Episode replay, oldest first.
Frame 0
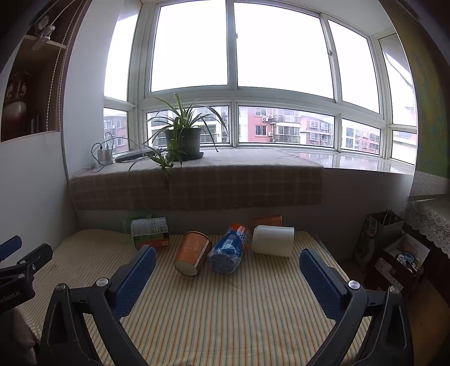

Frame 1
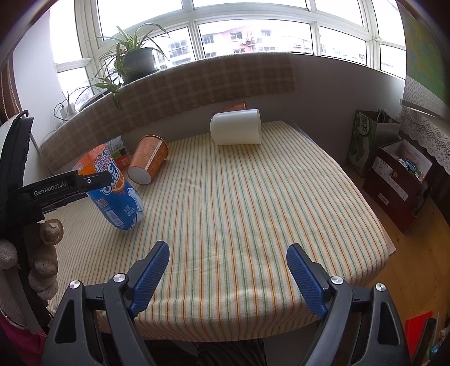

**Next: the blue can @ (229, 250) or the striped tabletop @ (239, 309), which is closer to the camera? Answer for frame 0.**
The striped tabletop sits closer.

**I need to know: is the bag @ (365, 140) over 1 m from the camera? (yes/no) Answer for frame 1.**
no

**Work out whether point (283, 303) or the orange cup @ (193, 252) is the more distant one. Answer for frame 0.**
The orange cup @ (193, 252), by depth.

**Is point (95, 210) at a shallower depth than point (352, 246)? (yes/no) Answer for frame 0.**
yes

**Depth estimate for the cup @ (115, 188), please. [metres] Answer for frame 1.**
Its depth is about 0.192 m.

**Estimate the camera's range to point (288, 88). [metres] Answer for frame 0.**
Maybe 1.107 m.

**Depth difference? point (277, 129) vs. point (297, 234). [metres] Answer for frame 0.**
That's about 0.729 m.

